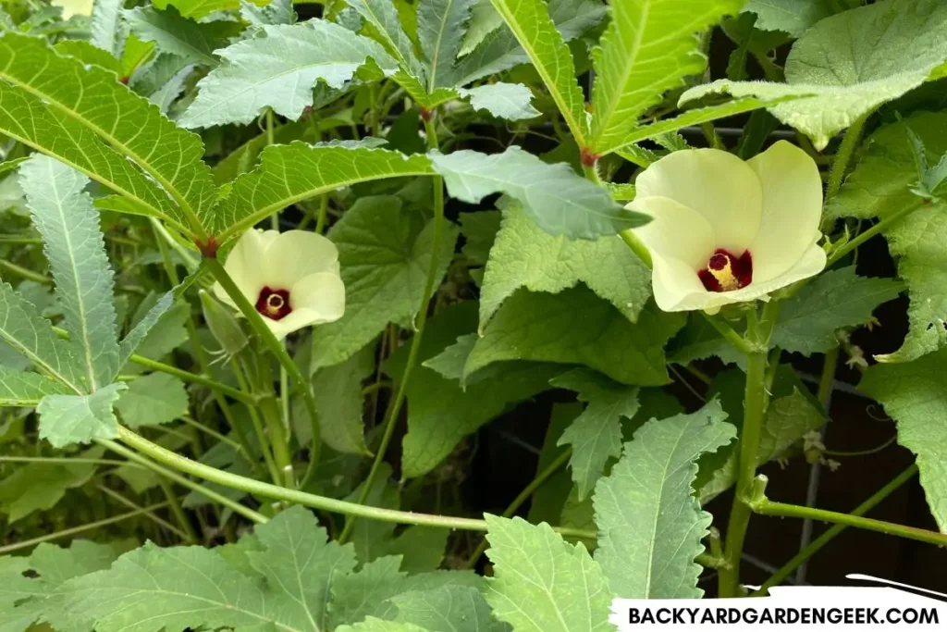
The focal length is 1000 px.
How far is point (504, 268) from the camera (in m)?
0.405
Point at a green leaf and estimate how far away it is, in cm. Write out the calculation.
Position in the image: (75, 264)
Edges: (46, 157), (107, 383)
Apparent size = sqrt((107 - 46)**2 + (383 - 157)**2) = 234 px
True size ~ 9.8 cm
Distance = focal length * true size / apparent size = 1000 * 9.8 / 234 = 41.9 cm
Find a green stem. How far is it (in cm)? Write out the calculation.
Position in the image: (308, 499)
Edges: (118, 438), (592, 537)
Apparent size = sqrt((592 - 118)**2 + (537 - 438)**2) = 484 px
True size ~ 20.0 cm
Distance = focal length * true size / apparent size = 1000 * 20.0 / 484 = 41.3 cm
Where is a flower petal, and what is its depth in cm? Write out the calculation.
Position in the image: (749, 291)
Edges: (658, 306), (825, 263)
Apparent size = sqrt((825 - 658)**2 + (306 - 263)**2) = 172 px
True size ~ 6.1 cm
Distance = focal length * true size / apparent size = 1000 * 6.1 / 172 = 35.5 cm
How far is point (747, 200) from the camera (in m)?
0.383
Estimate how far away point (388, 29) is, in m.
0.409
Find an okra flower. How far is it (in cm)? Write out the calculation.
Position in the image: (728, 225)
Edges: (645, 245), (821, 202)
Apparent size = sqrt((821 - 645)**2 + (245 - 202)**2) = 181 px
True size ~ 6.8 cm
Distance = focal length * true size / apparent size = 1000 * 6.8 / 181 = 37.6 cm
